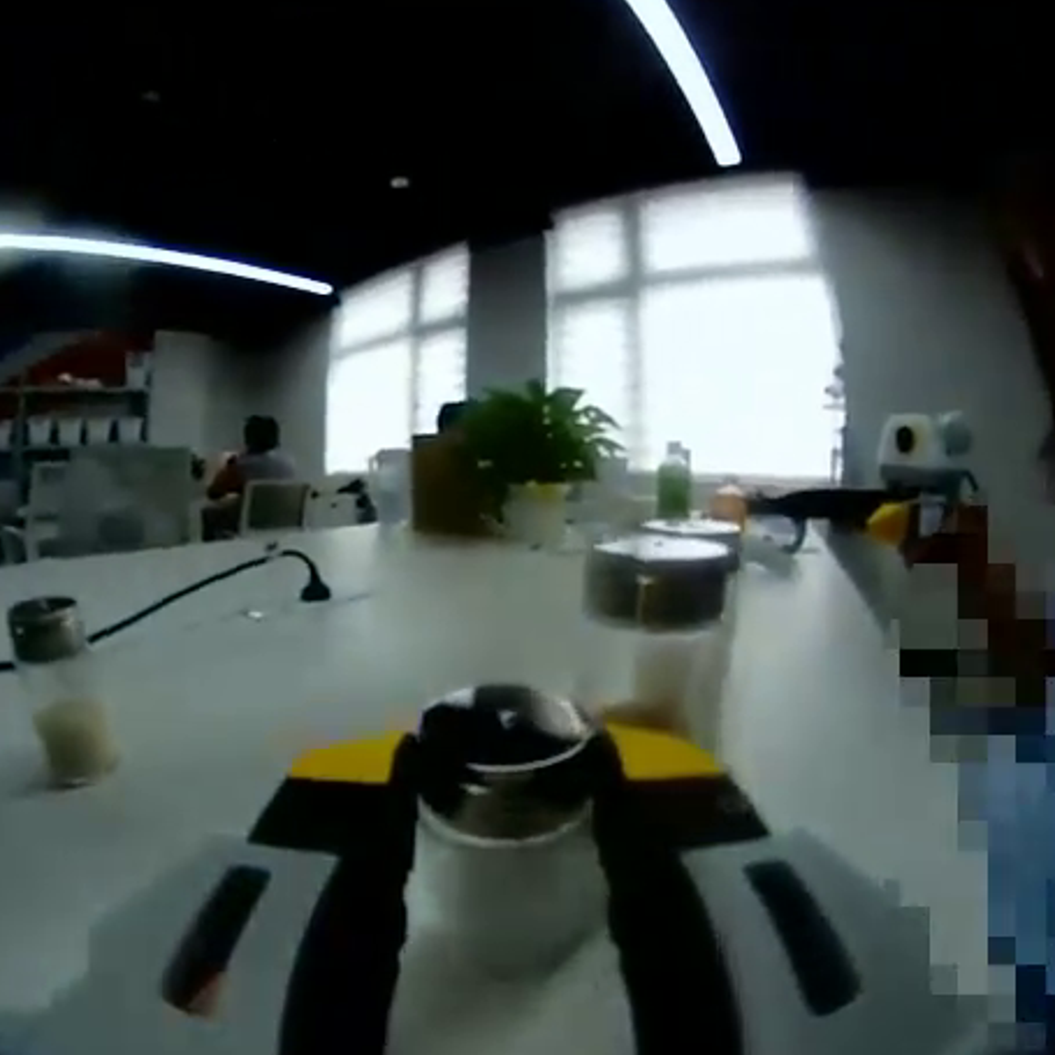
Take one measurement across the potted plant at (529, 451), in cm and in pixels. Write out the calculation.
Real span ≈ 30.4 cm
Endpoints: (469, 409), (573, 482)
Span in the image = √((573 − 469)² + (482 − 409)²) = 127 px
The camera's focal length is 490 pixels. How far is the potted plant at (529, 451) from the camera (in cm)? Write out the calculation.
Depth = focal length × real span ÷ span in the image = 490 × 30.4 ÷ 127 = 117.3 cm
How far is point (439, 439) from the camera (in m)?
1.199
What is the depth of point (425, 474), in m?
1.216
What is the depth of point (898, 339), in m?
1.745
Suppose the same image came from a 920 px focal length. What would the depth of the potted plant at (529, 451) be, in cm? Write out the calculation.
Depth = focal length × real span ÷ span in the image = 920 × 30.4 ÷ 127 = 220.2 cm
